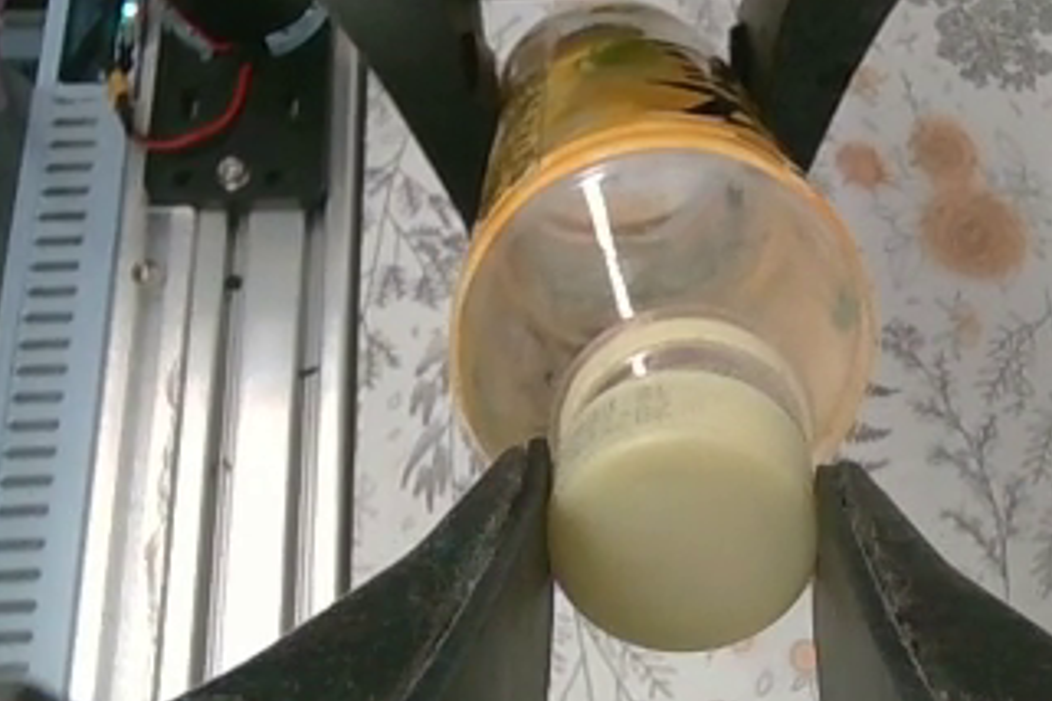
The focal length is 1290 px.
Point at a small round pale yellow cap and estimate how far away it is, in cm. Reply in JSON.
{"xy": [680, 535], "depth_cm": 13.9}
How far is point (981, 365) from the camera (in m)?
0.525
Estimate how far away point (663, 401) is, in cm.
13.9
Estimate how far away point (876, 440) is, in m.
0.506
